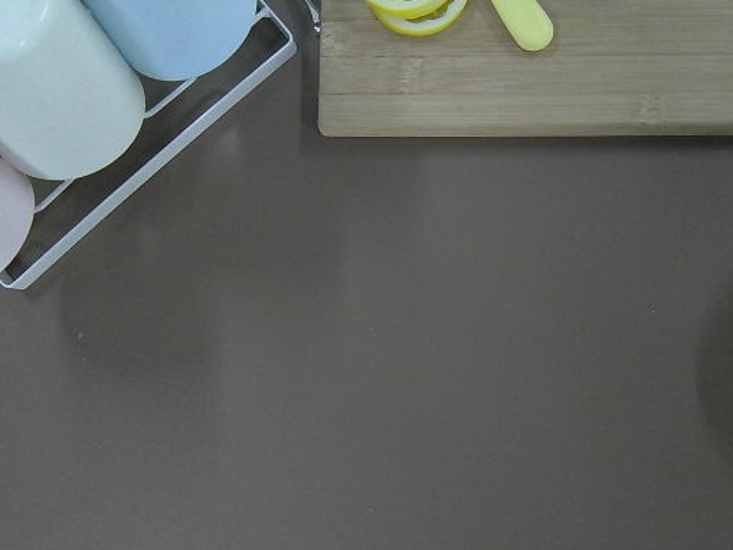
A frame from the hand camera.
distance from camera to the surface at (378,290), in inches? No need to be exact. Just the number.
15

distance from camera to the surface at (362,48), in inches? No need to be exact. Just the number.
15

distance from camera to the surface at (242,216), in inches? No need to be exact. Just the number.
16

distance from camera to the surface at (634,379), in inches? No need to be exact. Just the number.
15

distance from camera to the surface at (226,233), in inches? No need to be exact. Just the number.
16

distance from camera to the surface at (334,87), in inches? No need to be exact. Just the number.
15

